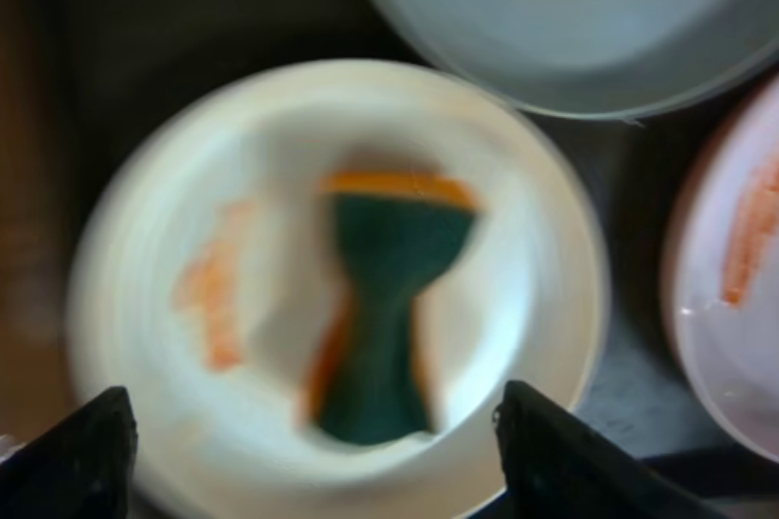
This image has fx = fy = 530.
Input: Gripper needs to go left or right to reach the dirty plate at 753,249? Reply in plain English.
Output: Right, I think.
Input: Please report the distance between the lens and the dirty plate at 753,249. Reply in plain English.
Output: The camera is 219 millimetres from the dirty plate at 753,249.
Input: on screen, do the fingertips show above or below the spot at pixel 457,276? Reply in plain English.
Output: In the photo, the fingertips are below the spot at pixel 457,276.
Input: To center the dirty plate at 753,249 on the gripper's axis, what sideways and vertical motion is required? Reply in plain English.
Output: Aligning the claw with the dirty plate at 753,249 in the gripper frame takes 181 millimetres right and 33 millimetres down.
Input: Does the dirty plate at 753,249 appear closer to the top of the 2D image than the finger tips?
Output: Yes.
